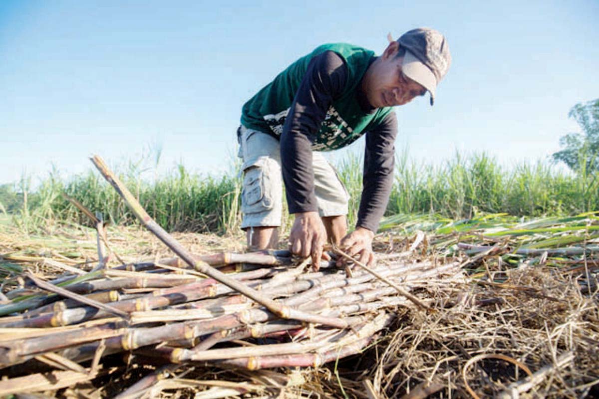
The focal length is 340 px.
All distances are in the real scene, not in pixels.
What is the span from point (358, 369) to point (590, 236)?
194 centimetres

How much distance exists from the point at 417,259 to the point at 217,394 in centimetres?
120

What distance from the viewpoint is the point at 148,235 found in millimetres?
4211

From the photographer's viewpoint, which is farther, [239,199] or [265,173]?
[239,199]

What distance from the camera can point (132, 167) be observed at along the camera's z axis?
5.70m

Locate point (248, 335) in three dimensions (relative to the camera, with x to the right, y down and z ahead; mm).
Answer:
(-145, 384, 947)

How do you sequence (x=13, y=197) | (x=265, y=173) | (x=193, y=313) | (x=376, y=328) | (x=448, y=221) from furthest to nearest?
(x=13, y=197) > (x=448, y=221) > (x=265, y=173) > (x=376, y=328) > (x=193, y=313)

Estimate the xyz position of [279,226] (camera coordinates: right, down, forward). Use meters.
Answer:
(-0.12, 0.17, 2.07)

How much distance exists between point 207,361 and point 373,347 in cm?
61

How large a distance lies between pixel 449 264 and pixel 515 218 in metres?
2.29

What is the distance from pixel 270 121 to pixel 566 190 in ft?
17.9

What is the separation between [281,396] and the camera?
931 mm

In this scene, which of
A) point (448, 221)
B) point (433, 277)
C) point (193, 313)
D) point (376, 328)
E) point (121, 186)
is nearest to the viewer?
point (121, 186)

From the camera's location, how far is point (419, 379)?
95 cm

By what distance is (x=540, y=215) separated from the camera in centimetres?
527

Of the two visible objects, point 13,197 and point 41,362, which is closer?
point 41,362

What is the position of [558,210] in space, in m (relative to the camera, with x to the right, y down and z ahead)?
(3.93, 0.17, 5.09)

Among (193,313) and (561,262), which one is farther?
(561,262)

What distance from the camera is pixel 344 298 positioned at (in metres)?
1.21

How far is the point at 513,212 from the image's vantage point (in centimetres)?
568

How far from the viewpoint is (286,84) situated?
204 centimetres

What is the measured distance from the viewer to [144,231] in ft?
15.7

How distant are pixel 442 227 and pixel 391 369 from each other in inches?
94.1
